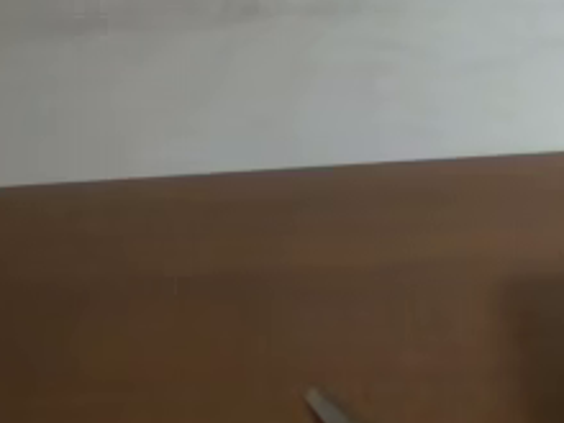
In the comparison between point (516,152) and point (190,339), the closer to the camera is point (190,339).
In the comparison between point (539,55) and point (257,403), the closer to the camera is point (257,403).
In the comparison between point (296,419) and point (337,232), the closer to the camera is point (296,419).
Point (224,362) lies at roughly 42 centimeters from the camera.
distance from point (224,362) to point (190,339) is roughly 3 centimeters
